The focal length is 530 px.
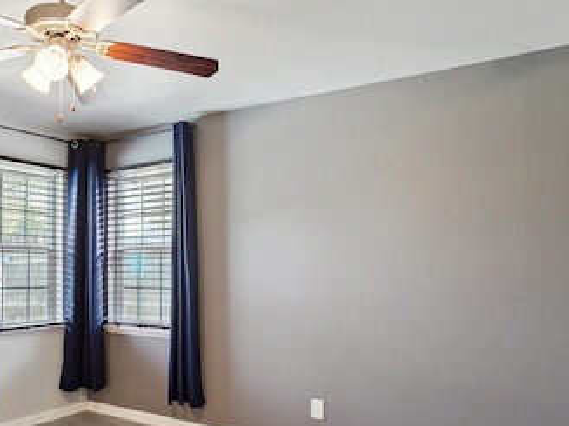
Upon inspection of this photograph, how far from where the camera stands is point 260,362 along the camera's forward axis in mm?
3825

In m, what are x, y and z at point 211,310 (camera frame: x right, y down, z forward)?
(-0.58, 0.76, 4.05)

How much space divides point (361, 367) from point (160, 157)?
92.2 inches

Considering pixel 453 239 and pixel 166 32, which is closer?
pixel 166 32

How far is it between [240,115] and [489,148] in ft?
5.67

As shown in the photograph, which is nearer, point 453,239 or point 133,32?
point 133,32

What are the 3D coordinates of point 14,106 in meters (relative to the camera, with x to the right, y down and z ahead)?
(-2.01, -0.79, 3.82)

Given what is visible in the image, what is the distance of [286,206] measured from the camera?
3.85 m

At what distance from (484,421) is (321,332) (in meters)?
1.10

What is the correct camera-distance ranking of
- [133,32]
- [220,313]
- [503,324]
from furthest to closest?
[220,313] > [503,324] > [133,32]

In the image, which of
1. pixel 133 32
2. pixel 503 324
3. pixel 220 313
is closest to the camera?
pixel 133 32

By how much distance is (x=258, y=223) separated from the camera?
394 centimetres

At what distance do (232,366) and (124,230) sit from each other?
5.16ft

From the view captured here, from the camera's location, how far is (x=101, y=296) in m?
4.52

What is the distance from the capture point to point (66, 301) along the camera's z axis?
174 inches

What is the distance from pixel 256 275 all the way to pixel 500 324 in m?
1.61

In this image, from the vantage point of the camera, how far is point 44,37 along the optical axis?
2.14 metres

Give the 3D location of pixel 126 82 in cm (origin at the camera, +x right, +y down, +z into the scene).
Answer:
(-103, -83, 340)

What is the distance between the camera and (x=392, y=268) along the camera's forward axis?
11.4 feet

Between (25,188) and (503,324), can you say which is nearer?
(503,324)

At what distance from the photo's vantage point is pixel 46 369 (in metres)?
4.23

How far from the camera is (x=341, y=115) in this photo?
372 centimetres

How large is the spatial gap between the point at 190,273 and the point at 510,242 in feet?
7.08
